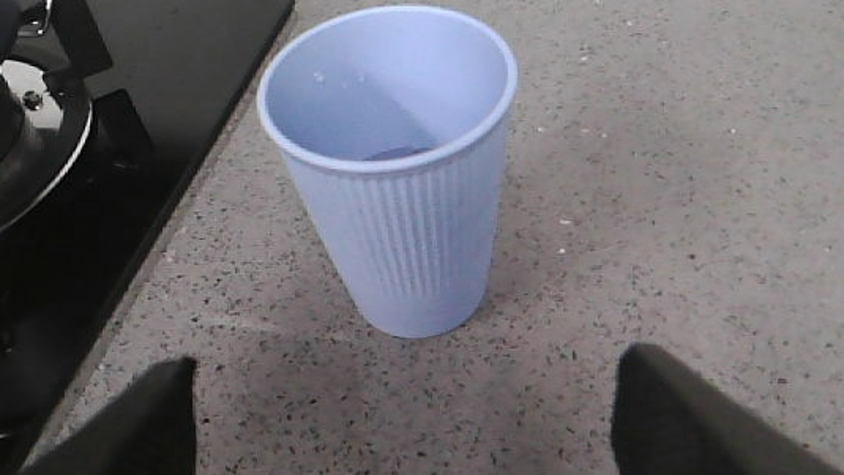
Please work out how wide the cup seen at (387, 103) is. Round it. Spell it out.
Seven centimetres.

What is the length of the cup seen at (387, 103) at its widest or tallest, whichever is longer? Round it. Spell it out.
Eleven centimetres.

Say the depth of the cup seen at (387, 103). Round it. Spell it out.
Twenty-eight centimetres.

